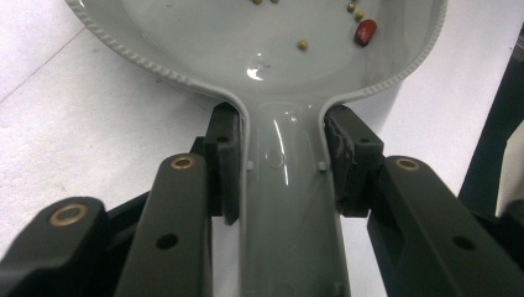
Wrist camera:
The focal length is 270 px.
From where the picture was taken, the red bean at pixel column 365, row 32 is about 5.5 inches away.
